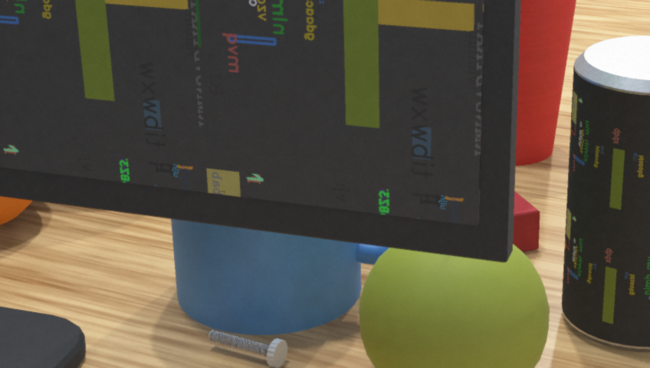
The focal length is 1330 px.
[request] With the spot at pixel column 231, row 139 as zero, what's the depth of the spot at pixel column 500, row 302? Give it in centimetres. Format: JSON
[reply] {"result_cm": 7.5}
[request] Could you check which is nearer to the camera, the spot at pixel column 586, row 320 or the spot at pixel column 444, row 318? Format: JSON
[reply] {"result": "spot at pixel column 444, row 318"}
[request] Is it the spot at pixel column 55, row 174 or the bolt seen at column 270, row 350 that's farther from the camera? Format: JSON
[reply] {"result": "bolt seen at column 270, row 350"}
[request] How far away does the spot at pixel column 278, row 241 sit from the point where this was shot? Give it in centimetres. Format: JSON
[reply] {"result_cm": 57.1}
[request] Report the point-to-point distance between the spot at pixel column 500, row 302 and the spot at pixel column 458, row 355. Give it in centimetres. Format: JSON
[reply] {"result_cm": 2.5}
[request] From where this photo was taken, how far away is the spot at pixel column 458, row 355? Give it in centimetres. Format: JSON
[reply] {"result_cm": 49.3}
